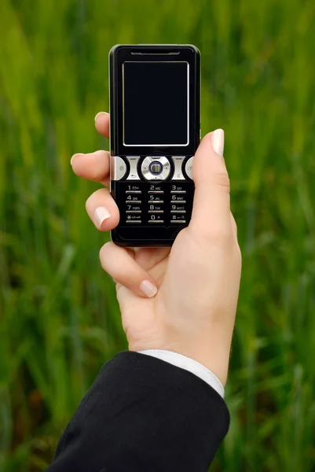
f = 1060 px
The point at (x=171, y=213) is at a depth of 0.59 m.
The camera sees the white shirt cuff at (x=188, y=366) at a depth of 0.52 m.
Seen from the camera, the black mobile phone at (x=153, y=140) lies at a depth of 0.60 m.
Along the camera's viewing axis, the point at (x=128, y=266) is 0.57 m out.
